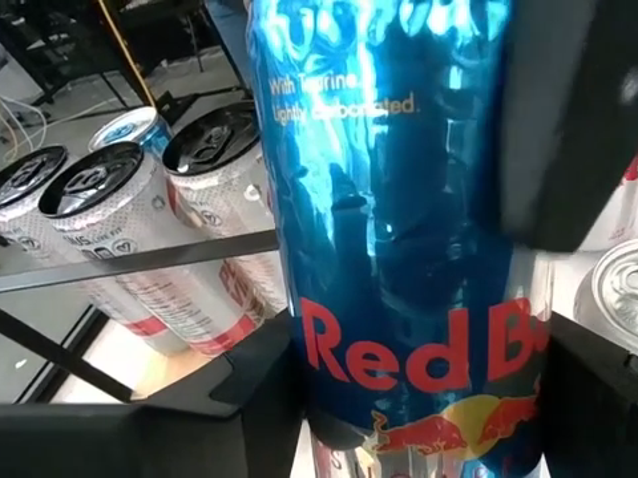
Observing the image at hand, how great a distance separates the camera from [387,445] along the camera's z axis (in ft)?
0.24

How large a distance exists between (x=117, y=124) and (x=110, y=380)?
0.18m

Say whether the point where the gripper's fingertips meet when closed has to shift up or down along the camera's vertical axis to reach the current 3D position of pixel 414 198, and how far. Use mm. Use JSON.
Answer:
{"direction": "up", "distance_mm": 26}

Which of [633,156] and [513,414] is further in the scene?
[513,414]

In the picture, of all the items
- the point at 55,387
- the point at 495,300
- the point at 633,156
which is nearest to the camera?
the point at 633,156

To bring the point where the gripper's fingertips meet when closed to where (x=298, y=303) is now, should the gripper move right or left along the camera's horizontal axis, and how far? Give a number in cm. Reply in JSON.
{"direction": "left", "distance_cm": 2.5}

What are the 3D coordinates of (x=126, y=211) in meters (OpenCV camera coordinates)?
(-0.084, -0.012, 0.200)

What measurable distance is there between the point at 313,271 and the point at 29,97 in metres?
4.97

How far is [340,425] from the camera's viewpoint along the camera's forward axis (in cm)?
7.6

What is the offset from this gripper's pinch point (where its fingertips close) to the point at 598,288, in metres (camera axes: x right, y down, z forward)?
(0.092, 0.000, 0.056)

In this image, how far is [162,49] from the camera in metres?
3.81

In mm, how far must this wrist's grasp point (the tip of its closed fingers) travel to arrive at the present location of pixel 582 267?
260

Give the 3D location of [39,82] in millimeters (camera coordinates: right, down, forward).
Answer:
(-2471, -1388, 4087)

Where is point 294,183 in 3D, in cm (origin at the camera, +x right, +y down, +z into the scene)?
(-0.4, -0.8, 6.7)

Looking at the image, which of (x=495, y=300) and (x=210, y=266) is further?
(x=210, y=266)

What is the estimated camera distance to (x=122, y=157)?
21.8 cm

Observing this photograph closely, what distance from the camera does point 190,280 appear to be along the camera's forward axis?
235 millimetres

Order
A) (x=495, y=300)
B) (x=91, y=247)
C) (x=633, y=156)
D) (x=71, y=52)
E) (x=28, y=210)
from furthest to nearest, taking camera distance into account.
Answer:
(x=71, y=52), (x=28, y=210), (x=91, y=247), (x=495, y=300), (x=633, y=156)

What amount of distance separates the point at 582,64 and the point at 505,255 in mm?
28

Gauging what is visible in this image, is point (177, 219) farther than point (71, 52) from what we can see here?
No

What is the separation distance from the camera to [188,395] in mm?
63

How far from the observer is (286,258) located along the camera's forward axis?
0.07 metres

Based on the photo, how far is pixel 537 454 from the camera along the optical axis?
0.251 feet

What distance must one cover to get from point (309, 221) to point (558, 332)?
54 millimetres

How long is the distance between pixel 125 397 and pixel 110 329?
153mm

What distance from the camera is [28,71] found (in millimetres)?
4018

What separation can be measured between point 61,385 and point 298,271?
449mm
